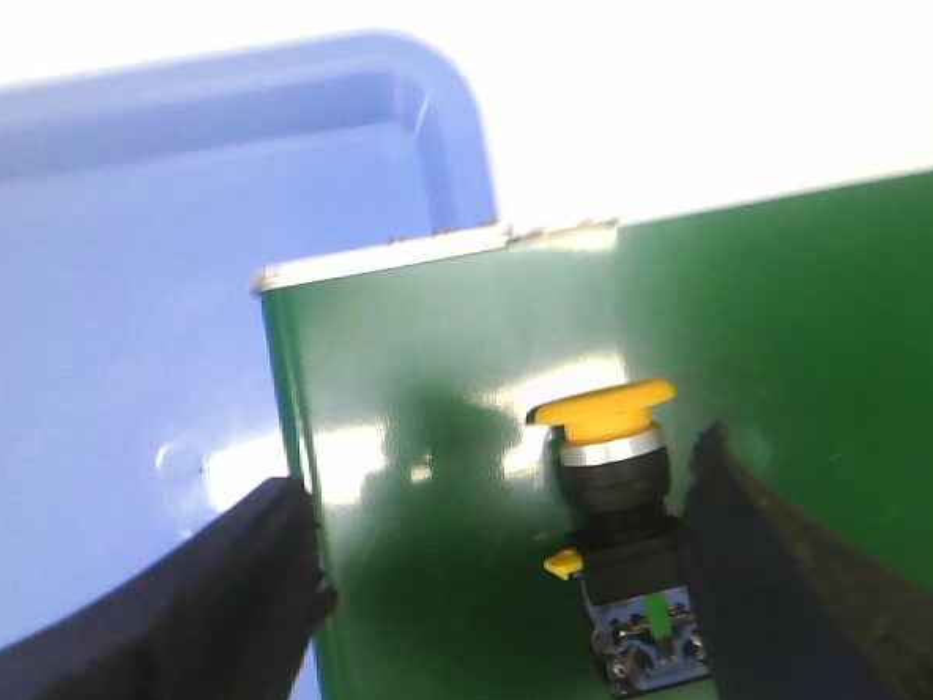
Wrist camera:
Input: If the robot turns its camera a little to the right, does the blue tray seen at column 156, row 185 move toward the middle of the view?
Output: no
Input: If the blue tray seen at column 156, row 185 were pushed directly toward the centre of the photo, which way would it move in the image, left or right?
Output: right
